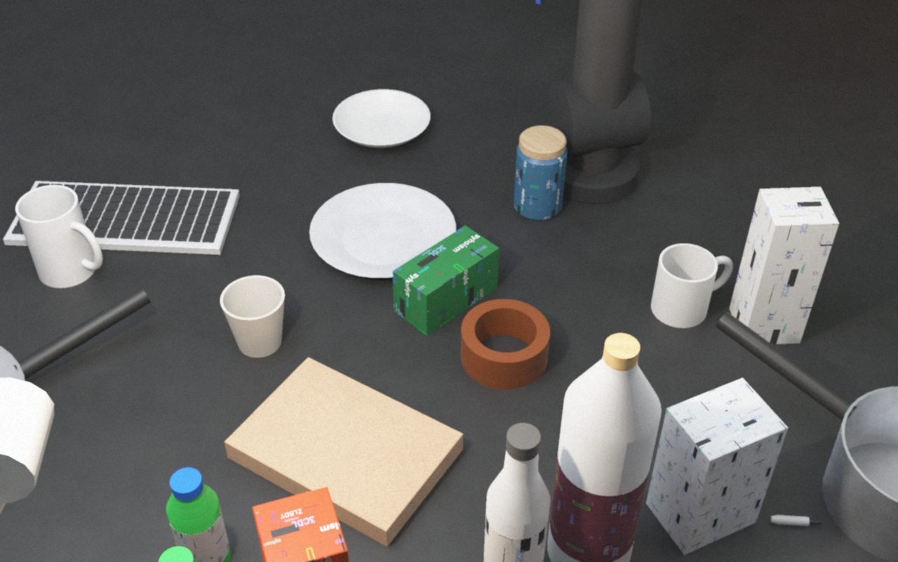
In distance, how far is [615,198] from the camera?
1561 millimetres

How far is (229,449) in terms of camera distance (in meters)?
1.21

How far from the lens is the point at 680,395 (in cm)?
129.8

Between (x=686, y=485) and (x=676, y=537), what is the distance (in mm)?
85

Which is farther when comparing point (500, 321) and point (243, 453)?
point (500, 321)

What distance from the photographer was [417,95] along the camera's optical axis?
1.77 metres

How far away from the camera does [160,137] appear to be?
1.68 m

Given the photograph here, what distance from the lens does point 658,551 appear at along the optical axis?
1.14 m

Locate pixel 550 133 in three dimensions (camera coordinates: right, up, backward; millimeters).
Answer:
(140, 202, -1484)

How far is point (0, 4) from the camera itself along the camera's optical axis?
6.508 feet

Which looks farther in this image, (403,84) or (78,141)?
(403,84)

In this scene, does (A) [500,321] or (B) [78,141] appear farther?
(B) [78,141]

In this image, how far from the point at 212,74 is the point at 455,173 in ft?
1.61

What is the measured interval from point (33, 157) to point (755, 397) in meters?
1.14

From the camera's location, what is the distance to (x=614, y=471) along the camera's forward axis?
97.8 cm

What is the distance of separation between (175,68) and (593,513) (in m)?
1.16

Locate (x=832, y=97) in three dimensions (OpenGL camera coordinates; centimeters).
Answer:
(62.9, 30.0, -176.9)
